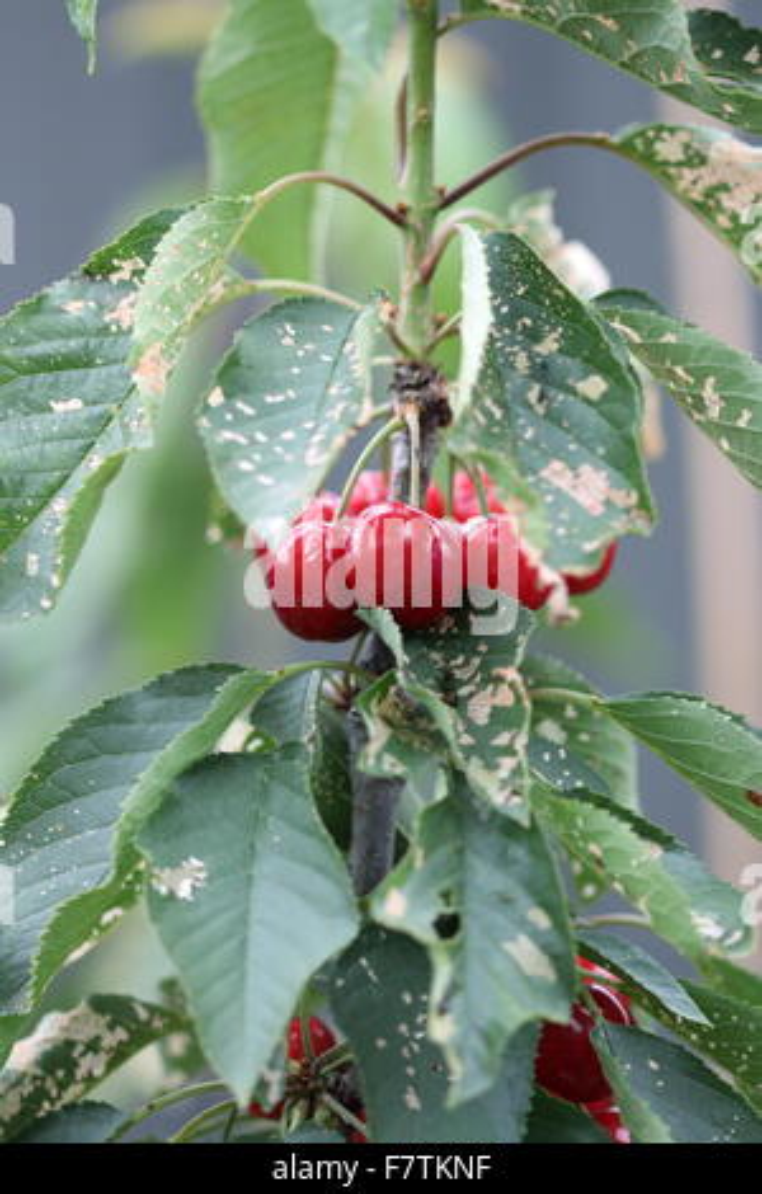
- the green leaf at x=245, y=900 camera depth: 47 cm
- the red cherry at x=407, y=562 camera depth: 51 cm
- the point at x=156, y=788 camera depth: 49 cm
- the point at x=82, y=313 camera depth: 53 cm
